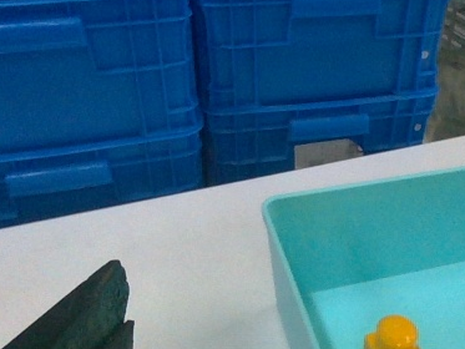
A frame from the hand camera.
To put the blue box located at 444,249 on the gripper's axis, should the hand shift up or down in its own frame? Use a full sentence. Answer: In gripper coordinates, the vertical direction toward the blue box located at 444,249 is down.
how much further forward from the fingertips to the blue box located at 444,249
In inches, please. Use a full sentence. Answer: The fingertips would draw even with the blue box located at 444,249 after a forward move of 10.1in.
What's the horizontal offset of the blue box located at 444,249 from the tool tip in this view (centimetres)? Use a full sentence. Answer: With respect to the gripper tips, the lateral displacement of the blue box located at 444,249 is 12.4cm right.
